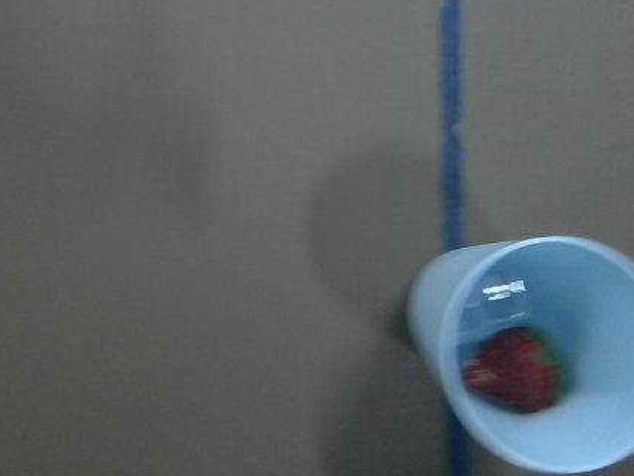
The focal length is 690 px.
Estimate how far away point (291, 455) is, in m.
0.306
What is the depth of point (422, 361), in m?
0.308
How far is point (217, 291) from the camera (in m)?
0.310
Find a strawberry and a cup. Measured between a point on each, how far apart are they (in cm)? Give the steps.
Strawberry: at (513, 369), depth ~ 28.5 cm
Cup: at (576, 290), depth ~ 26.6 cm
Difference in the image plane ~ 4.0 cm
Depth difference = 28.5 - 26.6 = 1.9 cm
Distance = sqrt(difference in the image plane**2 + depth difference**2) = sqrt(4.0**2 + 1.9**2) = 4.4 cm
